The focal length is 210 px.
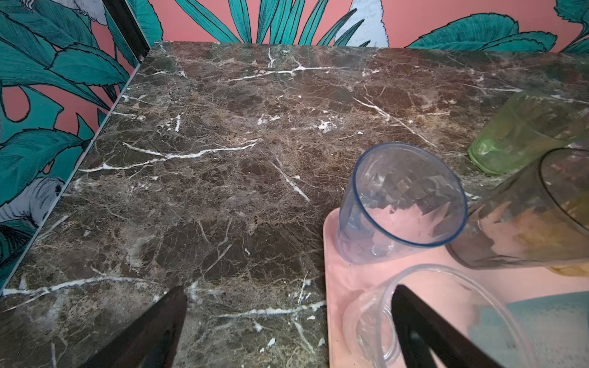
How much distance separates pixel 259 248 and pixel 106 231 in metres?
0.212

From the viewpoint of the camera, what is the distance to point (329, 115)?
392 mm

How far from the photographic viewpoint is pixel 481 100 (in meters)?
0.423

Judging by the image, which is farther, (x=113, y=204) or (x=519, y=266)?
(x=113, y=204)

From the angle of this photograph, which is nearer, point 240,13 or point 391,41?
point 240,13

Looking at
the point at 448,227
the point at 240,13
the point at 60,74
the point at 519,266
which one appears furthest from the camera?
the point at 240,13

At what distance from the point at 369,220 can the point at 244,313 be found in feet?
0.608

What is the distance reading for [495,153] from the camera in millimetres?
319

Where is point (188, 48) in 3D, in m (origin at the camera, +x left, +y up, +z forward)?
(0.251, 0.300, 0.476)

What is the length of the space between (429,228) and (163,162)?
36.5 centimetres

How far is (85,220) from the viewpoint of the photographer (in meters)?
0.285

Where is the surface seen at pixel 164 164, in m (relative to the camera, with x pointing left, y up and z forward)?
(0.210, 0.030, 0.331)

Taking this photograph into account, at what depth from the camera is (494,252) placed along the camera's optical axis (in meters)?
0.228

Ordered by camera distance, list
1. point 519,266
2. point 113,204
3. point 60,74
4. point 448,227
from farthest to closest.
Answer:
1. point 60,74
2. point 113,204
3. point 519,266
4. point 448,227

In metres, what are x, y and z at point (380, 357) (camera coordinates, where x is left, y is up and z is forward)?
(-0.045, -0.086, 0.117)

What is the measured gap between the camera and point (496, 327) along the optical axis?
0.132m

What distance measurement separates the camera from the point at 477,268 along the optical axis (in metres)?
0.267

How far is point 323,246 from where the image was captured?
28.2 cm

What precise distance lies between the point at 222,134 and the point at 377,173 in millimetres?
273

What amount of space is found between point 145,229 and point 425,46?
2.226 feet

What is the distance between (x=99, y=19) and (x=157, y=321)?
0.602 metres

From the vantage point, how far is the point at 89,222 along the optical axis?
285 millimetres

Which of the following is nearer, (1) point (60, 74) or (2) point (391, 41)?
(1) point (60, 74)
